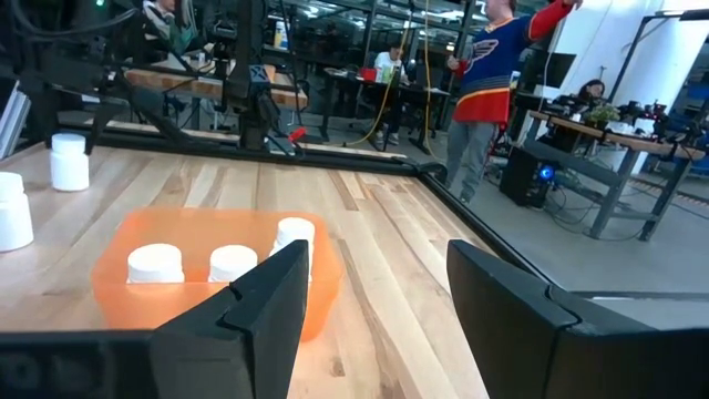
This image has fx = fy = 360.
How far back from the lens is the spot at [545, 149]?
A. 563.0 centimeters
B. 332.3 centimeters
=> B. 332.3 centimeters
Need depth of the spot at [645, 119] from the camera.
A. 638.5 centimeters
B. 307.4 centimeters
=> B. 307.4 centimeters
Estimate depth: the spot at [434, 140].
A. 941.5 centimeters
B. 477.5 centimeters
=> B. 477.5 centimeters
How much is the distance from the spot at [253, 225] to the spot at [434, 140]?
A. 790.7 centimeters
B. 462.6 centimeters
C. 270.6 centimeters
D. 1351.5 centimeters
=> B. 462.6 centimeters
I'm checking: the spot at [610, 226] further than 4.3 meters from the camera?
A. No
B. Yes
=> A. No
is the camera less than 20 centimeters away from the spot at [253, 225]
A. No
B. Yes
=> A. No
